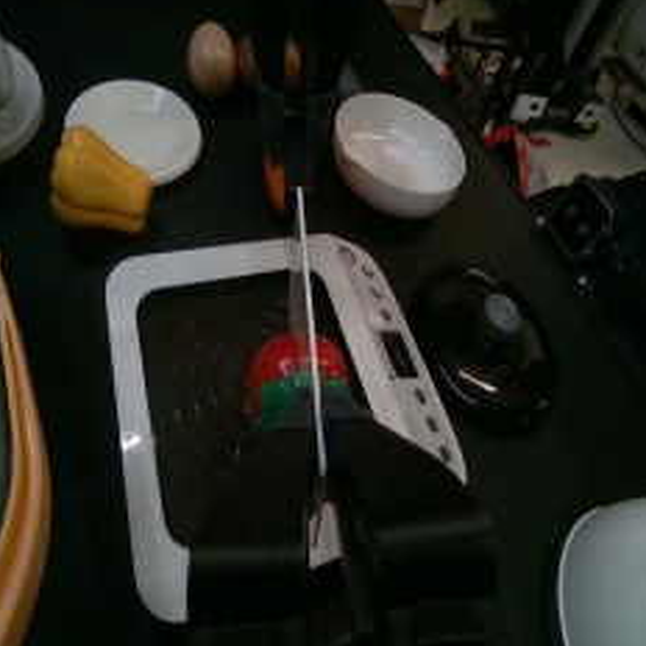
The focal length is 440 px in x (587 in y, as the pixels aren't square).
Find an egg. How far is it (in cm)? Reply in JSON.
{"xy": [210, 51], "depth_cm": 36.8}
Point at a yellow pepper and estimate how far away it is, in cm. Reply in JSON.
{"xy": [96, 187], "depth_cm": 27.1}
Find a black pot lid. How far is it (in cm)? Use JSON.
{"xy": [488, 355], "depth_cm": 30.2}
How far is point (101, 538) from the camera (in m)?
0.212
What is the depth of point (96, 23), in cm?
40.3
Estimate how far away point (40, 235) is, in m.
0.283
